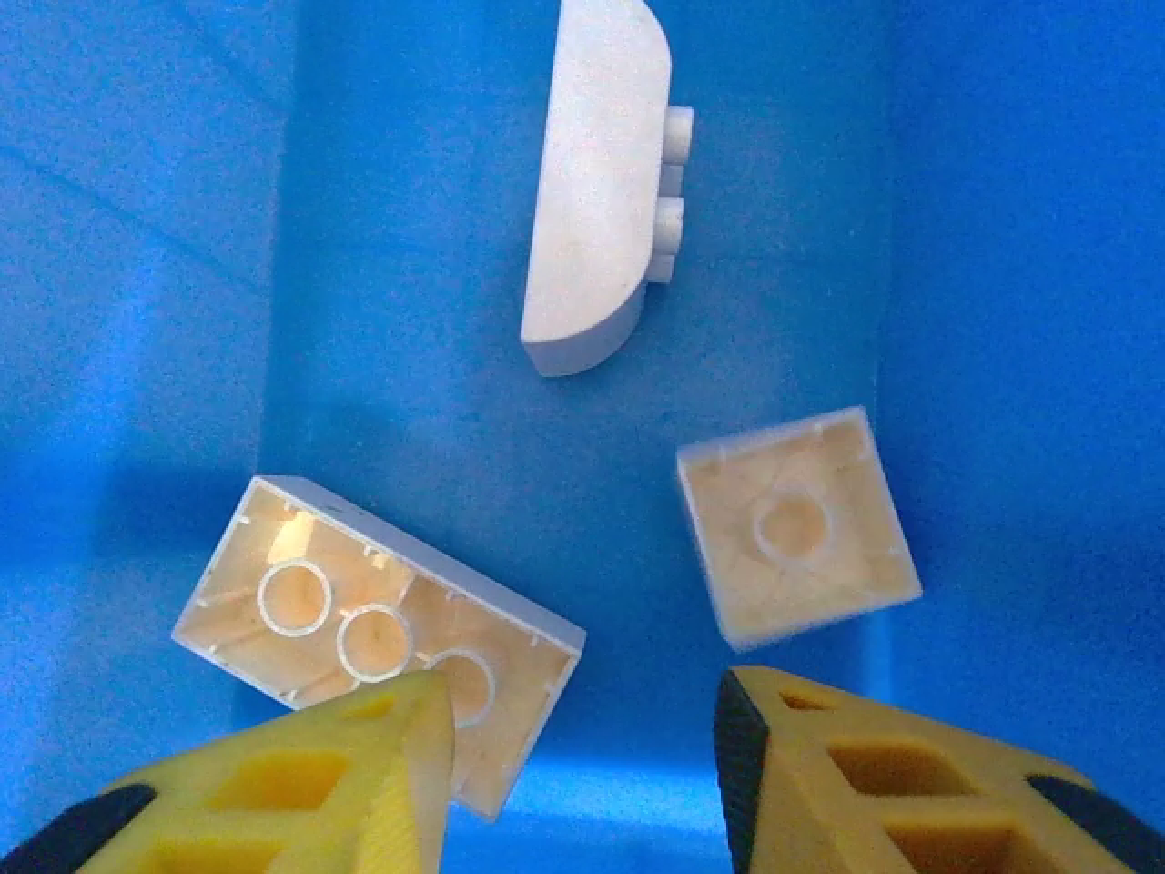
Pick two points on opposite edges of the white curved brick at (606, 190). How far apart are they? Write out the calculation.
Physical span ≈ 2.4 cm
Endpoints: (539, 182), (682, 199)
Apparent span = √((682 - 539)² + (199 - 182)²) = 144 px
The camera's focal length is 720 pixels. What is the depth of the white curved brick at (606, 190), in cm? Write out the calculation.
Distance from the camera = focal length × physical span / apparent span = 720 × 2.4 / 144 = 12.0 cm
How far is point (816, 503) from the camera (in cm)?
11.9
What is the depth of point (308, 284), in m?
0.15
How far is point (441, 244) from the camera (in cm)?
14.8
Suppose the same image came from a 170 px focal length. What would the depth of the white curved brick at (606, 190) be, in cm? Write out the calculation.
Distance from the camera = focal length × physical span / apparent span = 170 × 2.4 / 144 = 2.8 cm
